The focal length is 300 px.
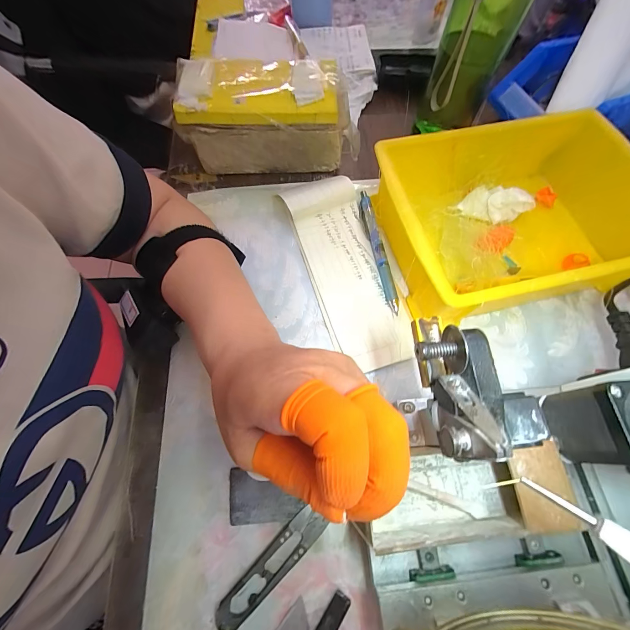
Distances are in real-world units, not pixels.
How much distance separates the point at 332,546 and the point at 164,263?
0.820 ft

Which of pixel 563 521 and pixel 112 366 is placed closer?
pixel 563 521

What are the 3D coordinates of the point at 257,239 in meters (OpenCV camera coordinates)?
(-0.063, -0.082, 0.329)

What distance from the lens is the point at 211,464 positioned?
0.24 m

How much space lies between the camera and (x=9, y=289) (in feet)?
0.51

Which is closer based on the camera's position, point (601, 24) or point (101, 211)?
point (101, 211)

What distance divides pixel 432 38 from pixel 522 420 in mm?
610

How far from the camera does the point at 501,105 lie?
393mm

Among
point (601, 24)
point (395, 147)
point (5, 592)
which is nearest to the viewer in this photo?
point (5, 592)

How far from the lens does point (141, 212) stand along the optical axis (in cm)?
24.1

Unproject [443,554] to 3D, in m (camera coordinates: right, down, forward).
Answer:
(0.085, 0.159, 0.200)

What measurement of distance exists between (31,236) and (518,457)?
0.31 m

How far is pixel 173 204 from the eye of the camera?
249 mm

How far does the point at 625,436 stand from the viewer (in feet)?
0.50

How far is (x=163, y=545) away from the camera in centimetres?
21.8

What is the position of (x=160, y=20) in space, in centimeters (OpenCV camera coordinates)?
(-32.3, -61.5, 63.2)

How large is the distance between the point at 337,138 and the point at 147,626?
17.20 inches

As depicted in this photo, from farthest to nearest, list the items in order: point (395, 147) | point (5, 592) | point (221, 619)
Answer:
1. point (395, 147)
2. point (221, 619)
3. point (5, 592)

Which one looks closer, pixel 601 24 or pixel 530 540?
pixel 530 540

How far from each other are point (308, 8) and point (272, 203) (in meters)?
0.47

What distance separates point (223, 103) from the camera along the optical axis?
288 millimetres

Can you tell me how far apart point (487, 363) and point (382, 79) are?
0.46 metres

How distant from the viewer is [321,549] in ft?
0.72
